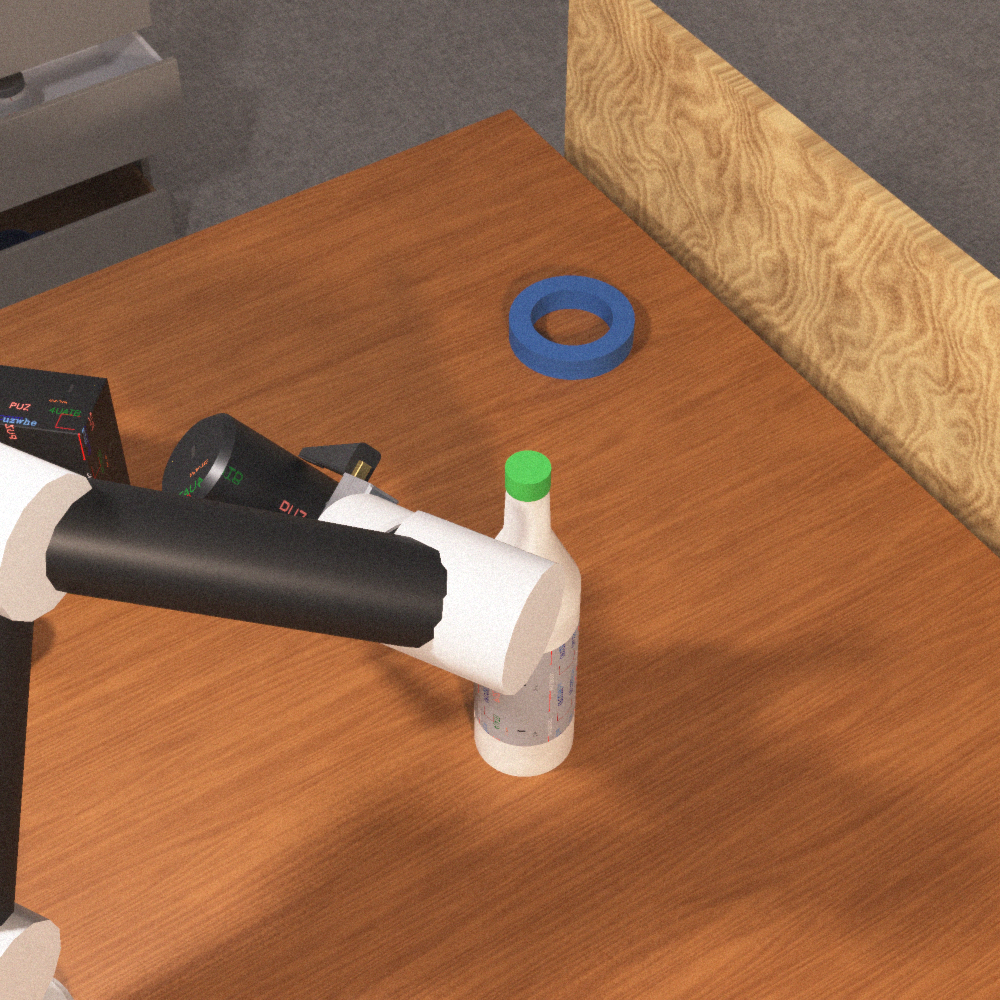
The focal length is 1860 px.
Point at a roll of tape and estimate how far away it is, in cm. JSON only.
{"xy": [571, 356], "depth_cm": 167.0}
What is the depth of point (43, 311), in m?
1.746
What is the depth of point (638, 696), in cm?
144.7
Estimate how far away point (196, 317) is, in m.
1.740
